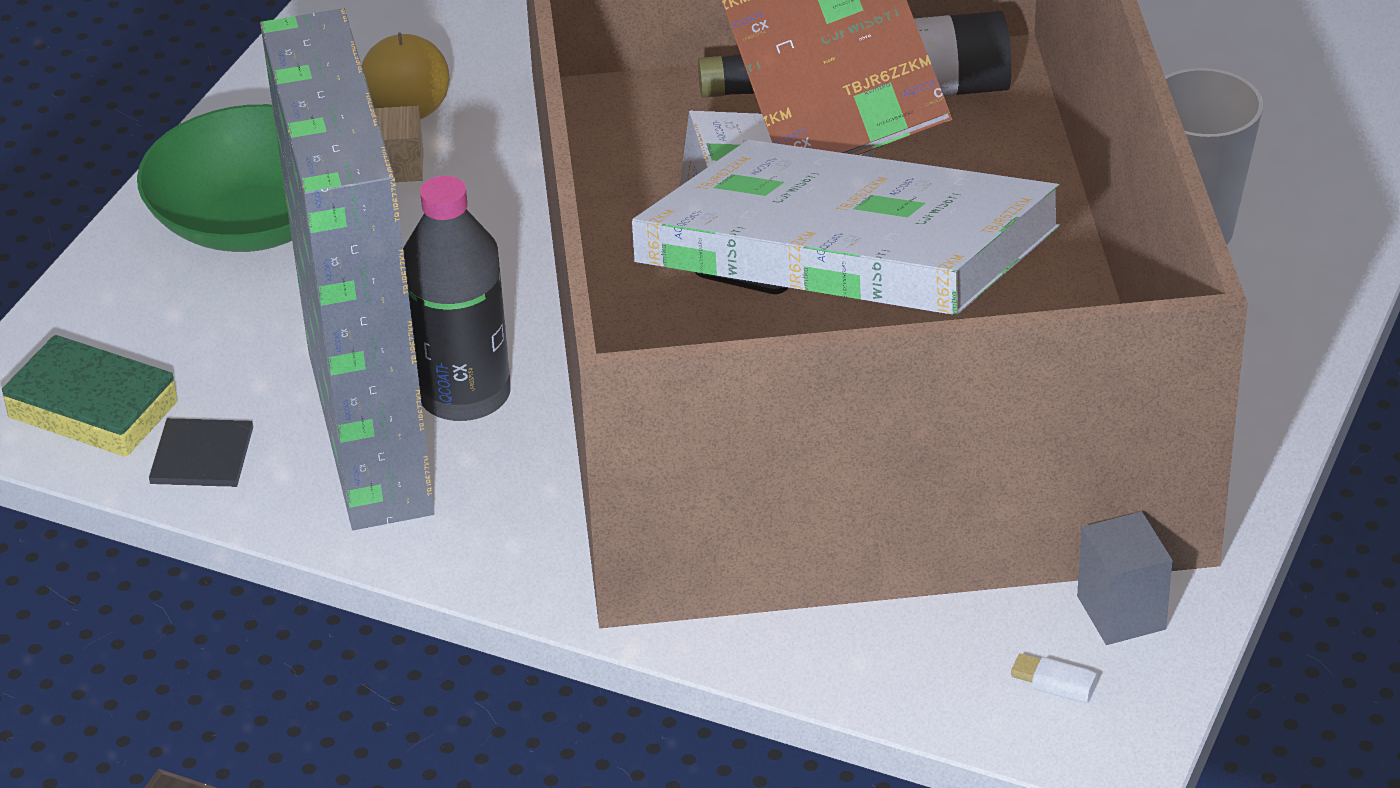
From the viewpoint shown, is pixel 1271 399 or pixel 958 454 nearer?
pixel 958 454

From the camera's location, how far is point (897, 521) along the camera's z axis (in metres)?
2.040

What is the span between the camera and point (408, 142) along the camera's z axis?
240.1cm

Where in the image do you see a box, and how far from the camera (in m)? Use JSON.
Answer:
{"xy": [349, 266], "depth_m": 2.005}

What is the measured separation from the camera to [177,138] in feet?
7.910

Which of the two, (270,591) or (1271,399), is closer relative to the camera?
(1271,399)

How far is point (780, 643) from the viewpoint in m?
2.059

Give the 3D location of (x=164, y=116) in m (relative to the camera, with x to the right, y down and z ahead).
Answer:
(-0.589, -0.305, 3.603)

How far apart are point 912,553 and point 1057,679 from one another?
0.408 ft

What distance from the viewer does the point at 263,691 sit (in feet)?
9.675

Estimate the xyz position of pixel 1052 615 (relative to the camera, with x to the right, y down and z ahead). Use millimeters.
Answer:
(223, 140, 2070)

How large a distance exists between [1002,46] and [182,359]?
2.134ft

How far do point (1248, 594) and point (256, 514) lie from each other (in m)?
0.648

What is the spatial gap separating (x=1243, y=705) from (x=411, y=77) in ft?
3.212

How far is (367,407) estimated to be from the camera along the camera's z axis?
2081 millimetres

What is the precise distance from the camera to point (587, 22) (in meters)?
2.482

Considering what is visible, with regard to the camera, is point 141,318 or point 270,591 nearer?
point 141,318

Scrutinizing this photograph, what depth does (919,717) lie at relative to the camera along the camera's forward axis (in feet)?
6.589
